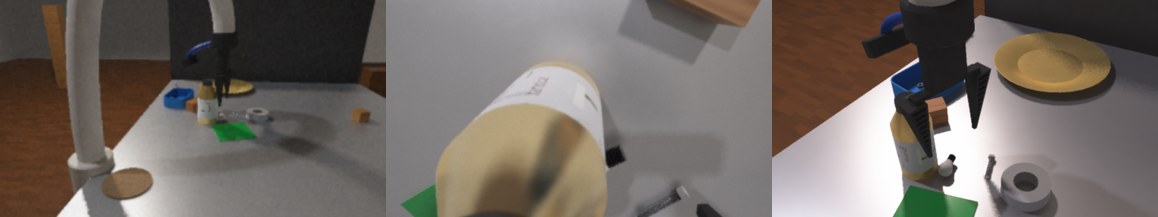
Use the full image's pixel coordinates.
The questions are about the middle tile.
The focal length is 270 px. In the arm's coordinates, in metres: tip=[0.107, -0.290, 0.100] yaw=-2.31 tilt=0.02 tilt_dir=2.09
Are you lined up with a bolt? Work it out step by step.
Bolt: pixel (664, 204)
Spot straight below the gripper: (616, 157)
Gap right in the picture ~ 0.033 m
Gap up in the picture ~ -0.033 m
Picture right, in the arm's axes = (cos(yaw), sin(yaw)) = (cos(-2.31), sin(-2.31)) = (-0.674, -0.739)
Picture up, in the arm's axes = (-sin(yaw), cos(yaw)) = (0.739, -0.674)
Move = gap right * picture right + gap up * picture up = 0.033 * (-0.674, -0.739) + (-0.033) * (0.739, -0.674) = (-0.047, -0.002) m
Goal = tip + move = (0.107, -0.290) + (-0.047, -0.002) = (0.060, -0.292) m
Length of the move = sqrt((-0.047)**2 + (-0.002)**2) = 0.047 m
Lined up (within 0.02 m)? 0.047 >= 0.02, so no
